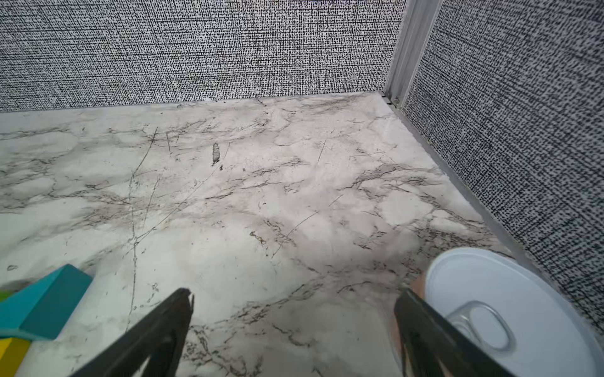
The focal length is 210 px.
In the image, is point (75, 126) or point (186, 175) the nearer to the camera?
point (186, 175)

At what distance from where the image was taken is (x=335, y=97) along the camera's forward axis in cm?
38.7

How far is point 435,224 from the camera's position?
0.696ft

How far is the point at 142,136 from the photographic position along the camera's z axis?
0.320 metres

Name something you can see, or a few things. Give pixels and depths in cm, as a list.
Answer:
- can [510,286]: 11.1 cm

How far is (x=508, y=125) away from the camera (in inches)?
9.63

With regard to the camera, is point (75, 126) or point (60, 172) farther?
point (75, 126)

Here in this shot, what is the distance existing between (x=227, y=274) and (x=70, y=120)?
40.0cm

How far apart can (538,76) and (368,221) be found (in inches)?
8.89

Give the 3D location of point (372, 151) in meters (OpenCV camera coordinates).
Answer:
(0.107, -0.041, 0.292)

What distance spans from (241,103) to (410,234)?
0.330 meters

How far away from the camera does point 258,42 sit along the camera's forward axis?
1.091 ft

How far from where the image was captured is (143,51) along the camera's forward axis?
1.091ft

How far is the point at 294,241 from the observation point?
20.2 cm

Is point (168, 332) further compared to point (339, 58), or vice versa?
point (339, 58)

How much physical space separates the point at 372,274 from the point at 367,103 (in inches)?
11.92

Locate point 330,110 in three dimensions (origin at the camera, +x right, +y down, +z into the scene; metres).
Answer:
(0.064, -0.123, 0.378)

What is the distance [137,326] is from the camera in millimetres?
71
